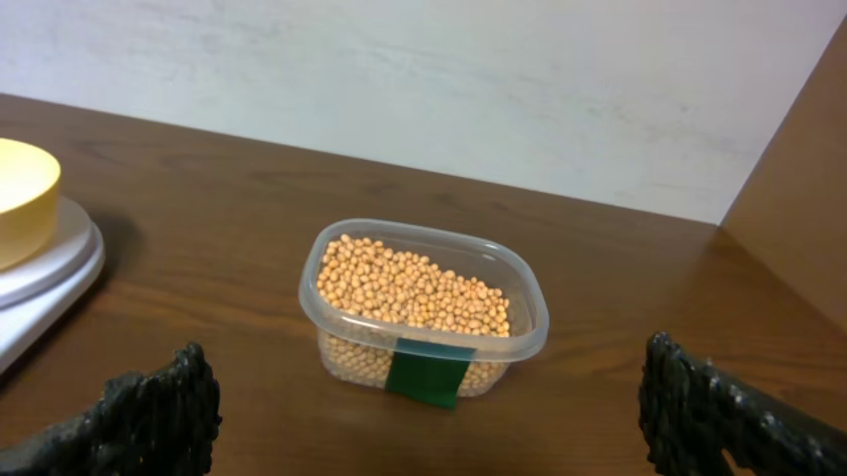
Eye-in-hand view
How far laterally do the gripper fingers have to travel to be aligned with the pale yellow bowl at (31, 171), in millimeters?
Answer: 259 mm left
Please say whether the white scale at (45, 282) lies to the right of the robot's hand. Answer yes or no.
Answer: no
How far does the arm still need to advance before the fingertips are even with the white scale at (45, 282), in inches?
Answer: about 6.1 in
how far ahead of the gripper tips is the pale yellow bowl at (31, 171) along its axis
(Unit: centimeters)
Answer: about 20.1 cm
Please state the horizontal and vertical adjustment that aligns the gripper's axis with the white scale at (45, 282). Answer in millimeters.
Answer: 234 mm left and 65 mm down
